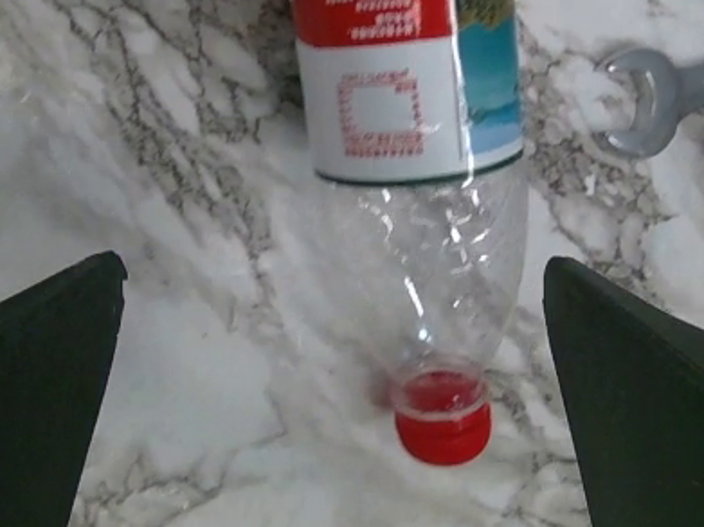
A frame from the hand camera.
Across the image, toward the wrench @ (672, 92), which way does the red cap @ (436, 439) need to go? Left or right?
right
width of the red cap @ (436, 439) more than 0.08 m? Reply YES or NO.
NO
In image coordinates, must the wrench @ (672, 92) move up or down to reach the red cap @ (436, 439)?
down
